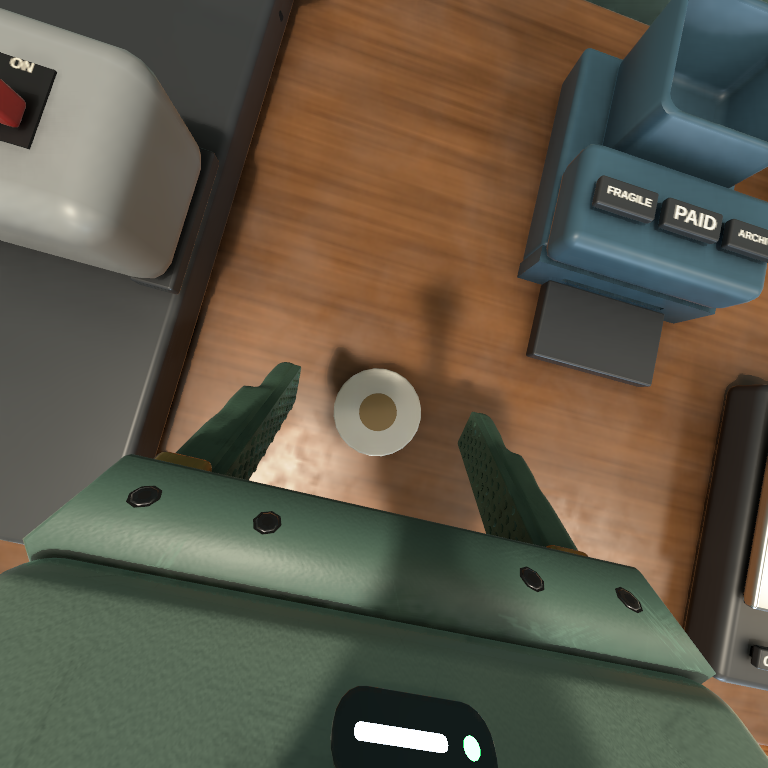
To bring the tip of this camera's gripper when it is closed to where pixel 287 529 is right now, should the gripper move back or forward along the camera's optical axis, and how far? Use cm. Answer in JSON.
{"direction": "back", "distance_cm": 9.8}

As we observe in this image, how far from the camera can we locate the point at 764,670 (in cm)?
22.2

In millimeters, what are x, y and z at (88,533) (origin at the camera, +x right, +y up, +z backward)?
(-43, -22, -45)

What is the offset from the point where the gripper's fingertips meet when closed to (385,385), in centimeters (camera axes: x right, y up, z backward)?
(0.1, 1.0, -4.7)

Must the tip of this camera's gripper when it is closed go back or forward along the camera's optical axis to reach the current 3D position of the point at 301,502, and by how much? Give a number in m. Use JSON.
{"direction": "back", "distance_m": 0.092}

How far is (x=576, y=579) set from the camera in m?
0.06

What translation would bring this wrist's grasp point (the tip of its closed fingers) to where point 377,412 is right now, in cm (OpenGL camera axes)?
(-0.4, -0.7, -4.5)

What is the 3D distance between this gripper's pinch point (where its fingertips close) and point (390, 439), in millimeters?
52

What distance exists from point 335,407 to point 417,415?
5.2 centimetres

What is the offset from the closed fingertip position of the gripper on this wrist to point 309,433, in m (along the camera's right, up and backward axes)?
(-0.054, -0.025, -0.075)

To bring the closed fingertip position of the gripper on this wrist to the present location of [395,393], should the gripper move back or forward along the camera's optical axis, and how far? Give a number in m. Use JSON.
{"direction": "forward", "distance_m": 0.047}

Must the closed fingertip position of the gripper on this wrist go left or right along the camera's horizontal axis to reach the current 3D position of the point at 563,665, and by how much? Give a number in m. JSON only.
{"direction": "right", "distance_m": 0.027}

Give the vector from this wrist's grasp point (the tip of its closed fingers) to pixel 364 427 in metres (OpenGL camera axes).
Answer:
(-0.012, -0.017, -0.044)

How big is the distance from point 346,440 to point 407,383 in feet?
0.17

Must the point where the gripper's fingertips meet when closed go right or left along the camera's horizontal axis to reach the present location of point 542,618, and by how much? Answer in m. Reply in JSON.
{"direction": "right", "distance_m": 0.027}

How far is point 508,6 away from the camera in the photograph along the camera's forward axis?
0.847 feet

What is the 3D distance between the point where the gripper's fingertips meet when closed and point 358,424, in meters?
0.05

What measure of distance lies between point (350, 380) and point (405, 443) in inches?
2.09

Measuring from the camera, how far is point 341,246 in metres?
0.24

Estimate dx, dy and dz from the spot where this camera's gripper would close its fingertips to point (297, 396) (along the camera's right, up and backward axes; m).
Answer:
(-0.063, 0.002, -0.075)
